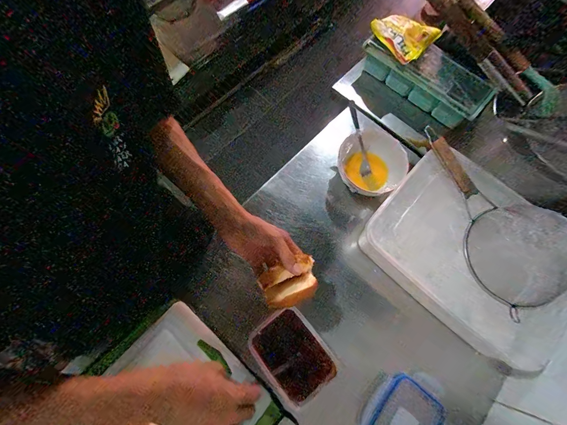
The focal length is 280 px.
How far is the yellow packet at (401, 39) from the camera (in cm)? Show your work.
Edge pixels: (374, 18), (415, 60)
Physical size ≈ 13.9 cm
Size in the image = √((415 - 374)² + (60 - 18)²) = 59 px
Distance = focal length · physical size / size in the image = 280 · 13.9 / 59 = 66.0 cm
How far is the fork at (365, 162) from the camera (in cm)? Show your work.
Edge pixels: (353, 103), (366, 178)
Physical size ≈ 16.5 cm
Size in the image = √((366 - 353)² + (178 - 103)²) = 76 px
Distance = focal length · physical size / size in the image = 280 · 16.5 / 76 = 60.8 cm
